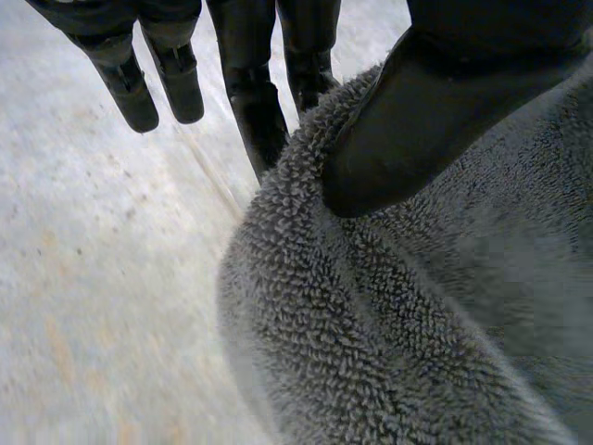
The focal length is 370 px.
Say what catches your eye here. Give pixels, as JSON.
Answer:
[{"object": "towel", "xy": [417, 316]}]

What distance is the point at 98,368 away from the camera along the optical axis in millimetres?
544

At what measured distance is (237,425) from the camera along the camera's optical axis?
0.534m

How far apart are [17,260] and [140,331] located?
0.247 m

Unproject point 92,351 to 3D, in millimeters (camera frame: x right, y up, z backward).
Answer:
(-314, -194, -553)

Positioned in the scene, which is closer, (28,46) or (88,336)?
(88,336)

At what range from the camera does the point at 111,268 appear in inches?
24.27

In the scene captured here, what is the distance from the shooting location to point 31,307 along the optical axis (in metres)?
0.571

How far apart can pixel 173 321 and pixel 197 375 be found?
0.309ft

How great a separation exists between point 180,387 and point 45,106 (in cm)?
64.5

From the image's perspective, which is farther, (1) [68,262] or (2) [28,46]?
(2) [28,46]

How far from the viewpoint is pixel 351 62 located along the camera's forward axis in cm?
89.5

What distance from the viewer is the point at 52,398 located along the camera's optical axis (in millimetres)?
518

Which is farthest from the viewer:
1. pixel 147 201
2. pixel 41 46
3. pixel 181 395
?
pixel 41 46

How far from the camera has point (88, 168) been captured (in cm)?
70.1

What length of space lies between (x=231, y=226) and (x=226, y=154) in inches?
6.70

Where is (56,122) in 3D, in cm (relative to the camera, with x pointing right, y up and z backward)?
(-49.7, 21.2, -74.2)

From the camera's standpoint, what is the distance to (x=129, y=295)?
23.60 inches
